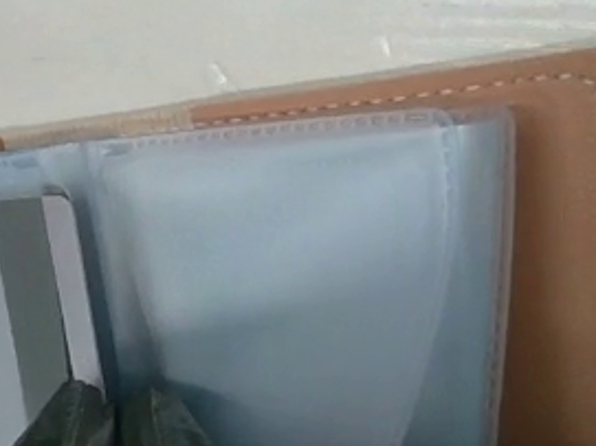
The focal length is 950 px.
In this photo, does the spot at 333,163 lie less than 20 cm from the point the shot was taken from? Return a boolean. true
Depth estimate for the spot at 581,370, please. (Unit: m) about 0.113 m
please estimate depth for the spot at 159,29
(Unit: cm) about 14.1 cm
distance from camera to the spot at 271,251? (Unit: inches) about 5.0 in
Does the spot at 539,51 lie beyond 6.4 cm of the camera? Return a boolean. true
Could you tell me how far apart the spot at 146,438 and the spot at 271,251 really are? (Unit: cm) about 3.0 cm
